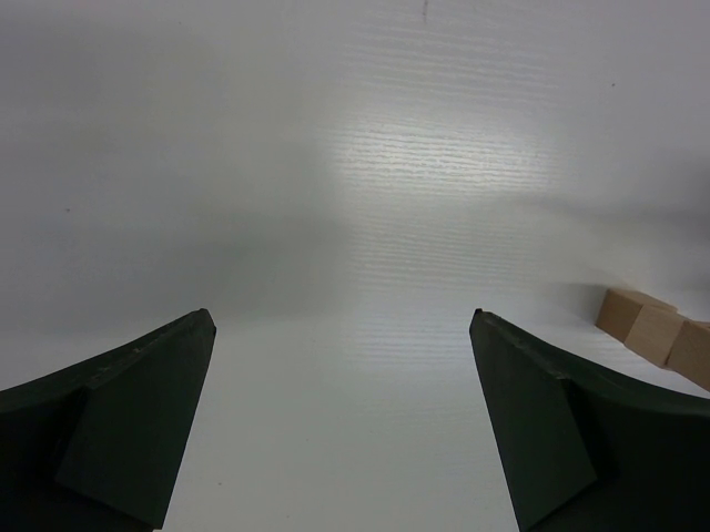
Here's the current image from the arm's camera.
* **required lateral move for the wood block seen at column 655, row 331:** Right.
* **fingertip plane to the wood block seen at column 655, row 331:** 0.053 m.
